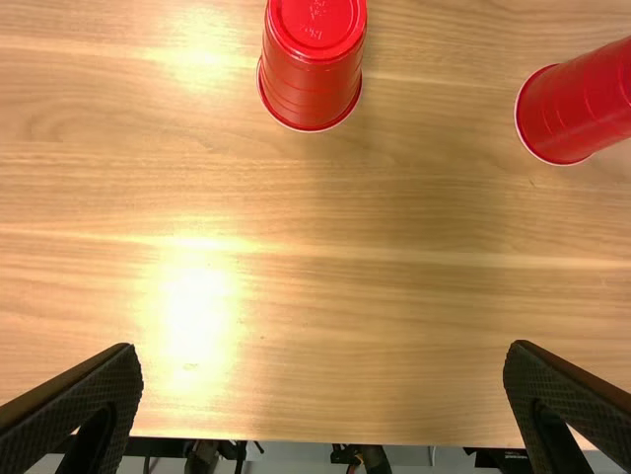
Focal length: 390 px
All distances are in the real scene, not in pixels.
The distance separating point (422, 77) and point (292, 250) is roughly 20.0 cm.
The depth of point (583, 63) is 29.7 cm.
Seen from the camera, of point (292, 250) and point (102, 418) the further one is point (292, 250).
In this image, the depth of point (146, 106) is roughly 33.8 cm.
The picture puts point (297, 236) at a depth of 35.0 cm.
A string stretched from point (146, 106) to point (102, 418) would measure 32.8 cm.
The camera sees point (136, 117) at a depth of 33.7 cm.
